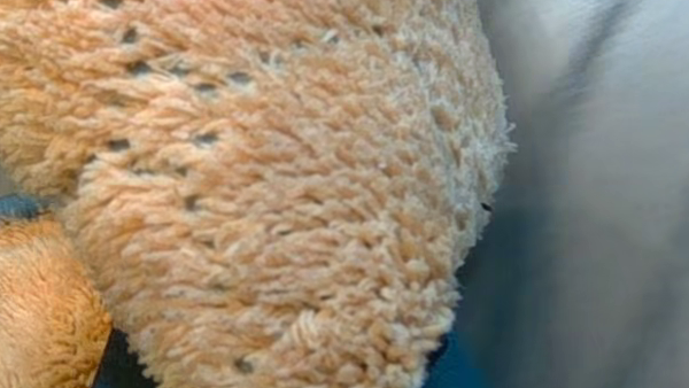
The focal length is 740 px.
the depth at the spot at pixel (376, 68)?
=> 0.078 m
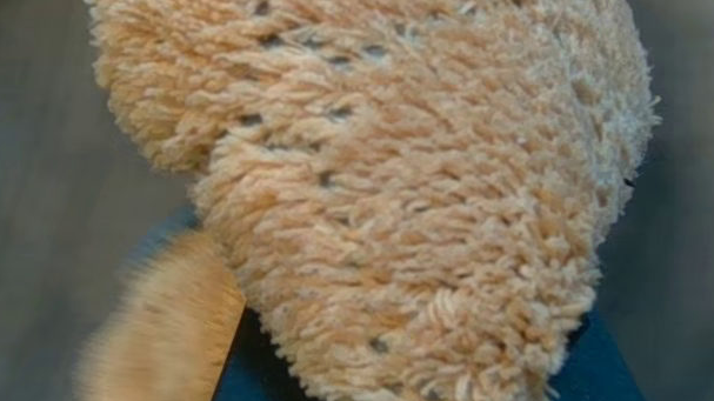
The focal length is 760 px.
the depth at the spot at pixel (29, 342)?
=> 0.223 m
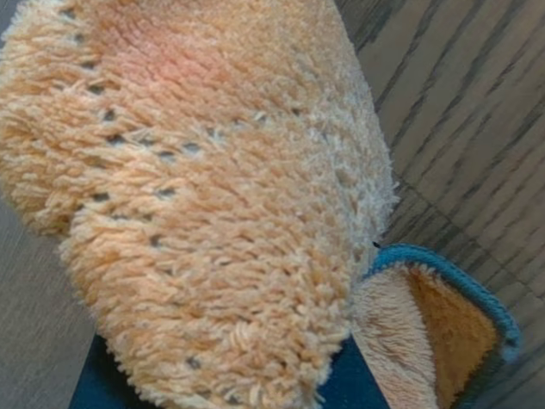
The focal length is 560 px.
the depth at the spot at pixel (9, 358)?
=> 0.371 m
